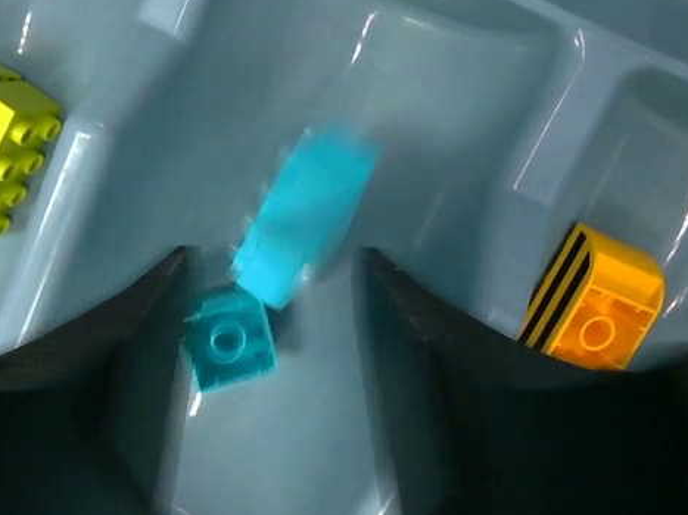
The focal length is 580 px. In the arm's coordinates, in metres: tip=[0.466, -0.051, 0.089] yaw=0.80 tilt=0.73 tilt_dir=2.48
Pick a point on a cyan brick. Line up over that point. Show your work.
Cyan brick: pixel (302, 214)
Where the gripper would land: (289, 227)
Gap right in the image ≈ 0.004 m
Gap up in the image ≈ 0.005 m
Image right, in the arm's axes = (cos(yaw), sin(yaw)) = (cos(0.80), sin(0.80)) = (0.697, 0.717)
Image up, in the arm's axes = (-sin(yaw), cos(yaw)) = (-0.717, 0.697)
Move = gap right × image right + gap up × image up = 0.004 × (0.697, 0.717) + 0.005 × (-0.717, 0.697) = (-0.001, 0.006) m
Goal = tip + move = (0.466, -0.051) + (-0.001, 0.006) = (0.465, -0.045) m
Distance to move = √((-0.001)² + 0.006²) = 0.006 m
Lined up before the move (within 0.02 m)? 0.006 < 0.02, so yes
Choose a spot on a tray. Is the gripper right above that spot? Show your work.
Tray: pixel (427, 5)
Where the gripper would land: (289, 227)
Gap right in the image ≈ 0.045 m
Gap up in the image ≈ 0.073 m
Image right, in the arm's axes = (cos(yaw), sin(yaw)) = (cos(0.80), sin(0.80)) = (0.697, 0.717)
Image up, in the arm's axes = (-sin(yaw), cos(yaw)) = (-0.717, 0.697)
Move = gap right × image right + gap up × image up = 0.045 × (0.697, 0.717) + 0.073 × (-0.717, 0.697) = (-0.021, 0.083) m
Goal = tip + move = (0.466, -0.051) + (-0.021, 0.083) = (0.445, 0.032) m
Distance to move = √((-0.021)² + 0.083²) = 0.086 m
Lined up (within 0.02 m)? 0.086 ≥ 0.02, so no
